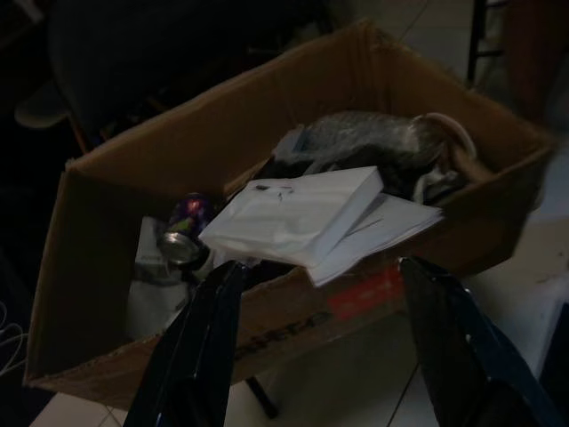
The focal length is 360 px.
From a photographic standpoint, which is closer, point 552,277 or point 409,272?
point 409,272

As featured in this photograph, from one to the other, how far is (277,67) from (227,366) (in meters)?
0.428

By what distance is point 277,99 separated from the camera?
0.475 metres

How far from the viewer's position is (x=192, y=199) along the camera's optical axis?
0.472 metres

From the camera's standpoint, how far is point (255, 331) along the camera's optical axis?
295mm

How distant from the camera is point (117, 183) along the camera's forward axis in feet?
1.547

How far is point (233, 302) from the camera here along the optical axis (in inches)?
3.75

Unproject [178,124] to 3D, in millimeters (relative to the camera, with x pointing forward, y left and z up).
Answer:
(452, 143, 114)

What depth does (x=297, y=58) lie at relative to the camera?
1.480 ft

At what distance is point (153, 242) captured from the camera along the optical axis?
452mm

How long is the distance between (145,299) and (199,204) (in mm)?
132

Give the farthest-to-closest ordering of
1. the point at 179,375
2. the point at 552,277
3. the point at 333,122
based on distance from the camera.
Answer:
1. the point at 552,277
2. the point at 333,122
3. the point at 179,375

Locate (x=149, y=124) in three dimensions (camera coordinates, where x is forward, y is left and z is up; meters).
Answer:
(0.448, 0.178, 0.112)

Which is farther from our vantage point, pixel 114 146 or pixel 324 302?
pixel 114 146

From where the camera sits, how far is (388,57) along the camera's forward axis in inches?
17.66

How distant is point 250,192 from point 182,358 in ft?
0.981

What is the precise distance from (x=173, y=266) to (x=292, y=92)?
0.270 meters
